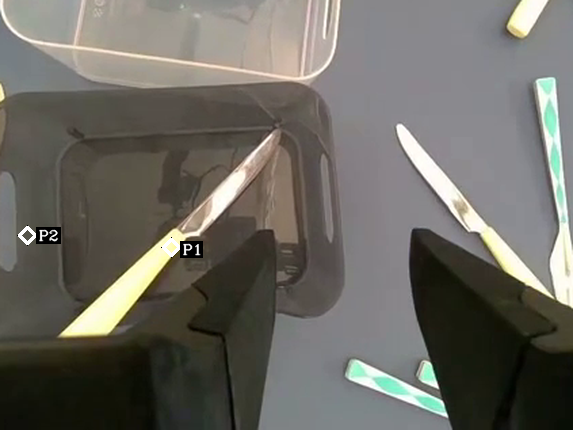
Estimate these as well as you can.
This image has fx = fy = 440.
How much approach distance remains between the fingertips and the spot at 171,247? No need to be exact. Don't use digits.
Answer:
Six inches.
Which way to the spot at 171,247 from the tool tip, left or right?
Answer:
Left.
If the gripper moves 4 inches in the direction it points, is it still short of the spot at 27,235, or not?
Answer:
Yes.
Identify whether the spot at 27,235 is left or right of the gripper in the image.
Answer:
Left.
